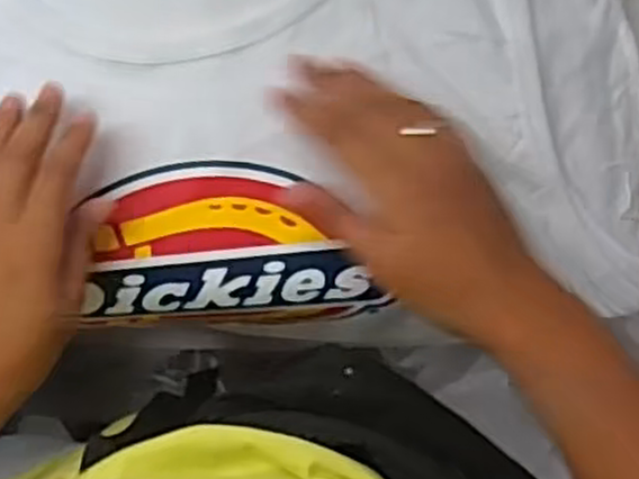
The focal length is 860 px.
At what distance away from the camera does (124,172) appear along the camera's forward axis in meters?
0.440

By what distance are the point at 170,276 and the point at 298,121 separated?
0.112 meters

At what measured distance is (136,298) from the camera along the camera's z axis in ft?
1.492

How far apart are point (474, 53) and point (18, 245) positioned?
261mm

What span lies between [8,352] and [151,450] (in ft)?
0.244

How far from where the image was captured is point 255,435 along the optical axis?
14.57 inches

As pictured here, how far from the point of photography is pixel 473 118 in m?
0.472

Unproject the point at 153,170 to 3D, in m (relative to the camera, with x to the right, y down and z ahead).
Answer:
(-0.088, -0.037, 0.445)

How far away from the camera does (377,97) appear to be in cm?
41.8

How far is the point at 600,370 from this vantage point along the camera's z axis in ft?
1.263

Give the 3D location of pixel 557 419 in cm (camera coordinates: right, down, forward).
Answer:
(10.0, 7.6, 38.6)

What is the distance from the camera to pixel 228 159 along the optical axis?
17.84 inches

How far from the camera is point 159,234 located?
449 mm

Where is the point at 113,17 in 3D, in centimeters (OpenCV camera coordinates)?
(-11.1, -11.9, 44.2)

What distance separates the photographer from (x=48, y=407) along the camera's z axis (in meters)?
0.838
